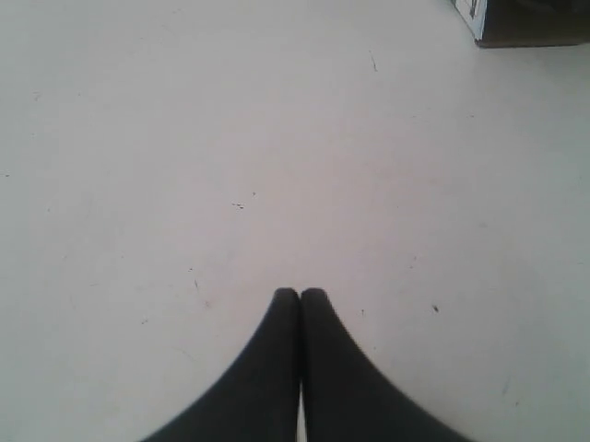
Distance of the spot at pixel (86, 429) from the lens? A rough figure will do.
=> 8 in
The box seen at (531, 26) — depth? A rough figure will do.
=> 17 in
Determine whether the spot at pixel (504, 116) is positioned farther from the camera than the spot at pixel (54, 388). True or false?
=> True
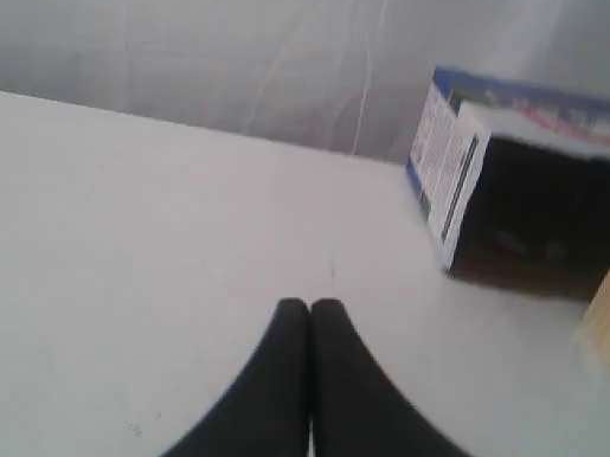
Distance of the box seen at (539, 182) from the lens? A rough figure will do.
=> 19 in
The spot at pixel (284, 335) — depth? A rough figure will do.
=> 4 in
Determine whether the spot at pixel (137, 185) is positioned farther from the camera than the spot at pixel (538, 69). True or false?
=> False
